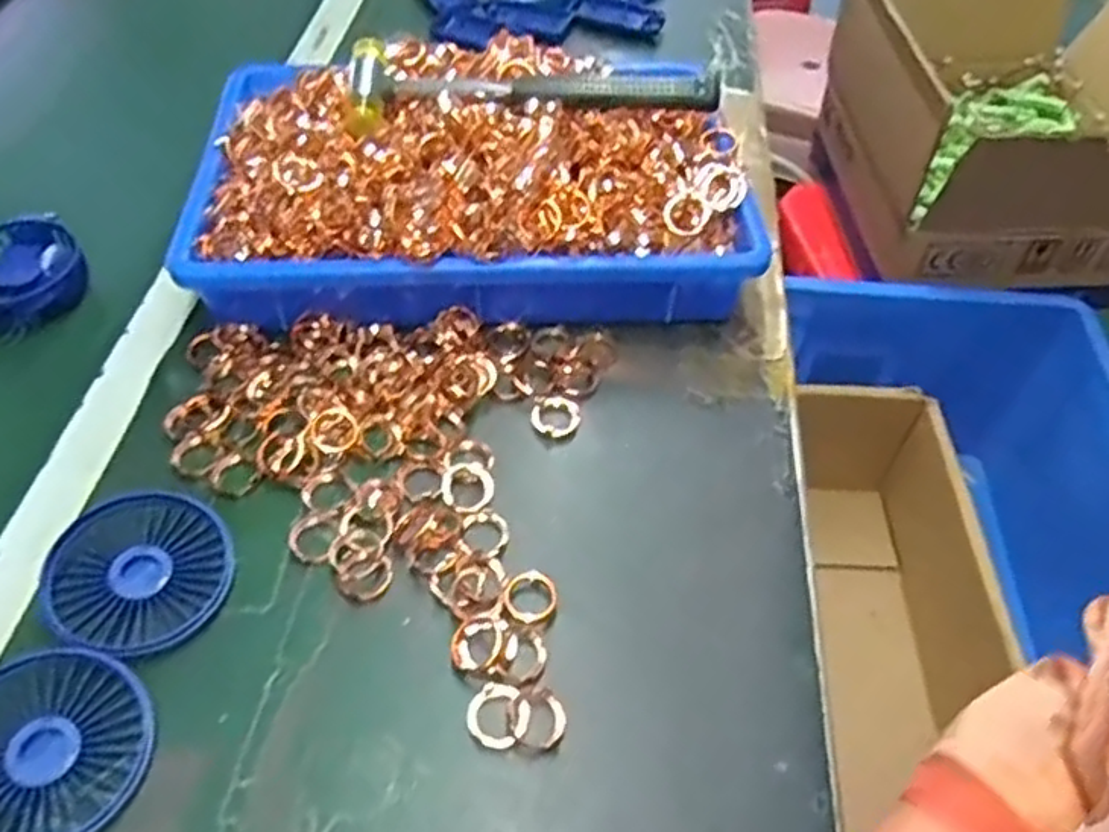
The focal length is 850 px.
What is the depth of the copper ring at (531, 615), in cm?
43.1
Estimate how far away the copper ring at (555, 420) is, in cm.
51.3
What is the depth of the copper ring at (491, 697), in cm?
39.5
